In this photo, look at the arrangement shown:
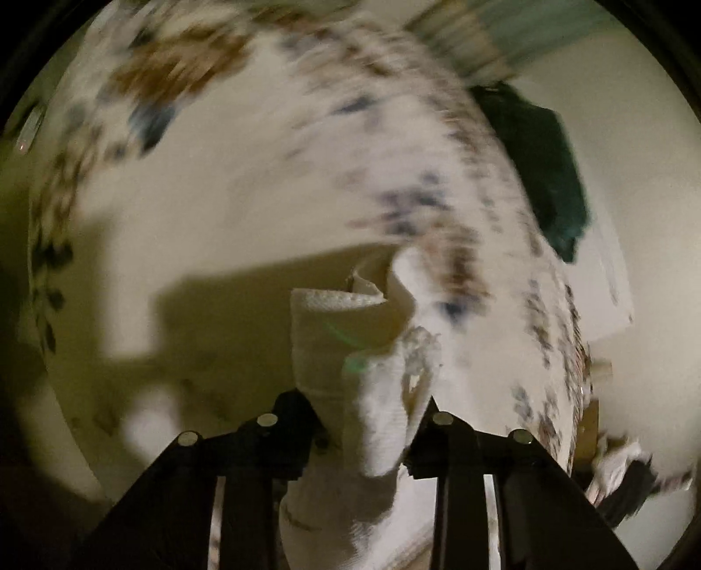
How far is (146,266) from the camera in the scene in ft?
0.413

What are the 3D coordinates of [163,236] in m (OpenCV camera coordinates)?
(-0.121, -0.039, 0.135)

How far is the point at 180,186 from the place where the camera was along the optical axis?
0.145m

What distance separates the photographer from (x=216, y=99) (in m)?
0.166

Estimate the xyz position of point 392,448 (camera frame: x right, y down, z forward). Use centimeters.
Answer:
(1.1, 4.6, 7.4)

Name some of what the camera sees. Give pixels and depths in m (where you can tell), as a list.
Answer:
- blanket (263, 176): 0.179 m
- pants (377, 395)
- dark green garment (548, 176): 0.887 m

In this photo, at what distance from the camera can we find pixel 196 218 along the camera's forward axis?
5.91 inches

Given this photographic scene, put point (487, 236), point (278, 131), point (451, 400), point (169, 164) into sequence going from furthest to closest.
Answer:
point (487, 236) → point (451, 400) → point (278, 131) → point (169, 164)

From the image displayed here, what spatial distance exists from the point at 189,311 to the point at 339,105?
0.268 m

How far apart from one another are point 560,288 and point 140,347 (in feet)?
4.758

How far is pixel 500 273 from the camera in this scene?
1.342 feet

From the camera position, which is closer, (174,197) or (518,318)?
(174,197)

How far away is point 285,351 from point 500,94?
4.448ft

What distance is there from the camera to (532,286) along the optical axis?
578mm

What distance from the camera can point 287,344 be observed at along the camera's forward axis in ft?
0.552

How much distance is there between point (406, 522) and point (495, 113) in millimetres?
1326

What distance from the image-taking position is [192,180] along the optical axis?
0.150 metres

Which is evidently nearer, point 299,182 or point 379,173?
point 299,182
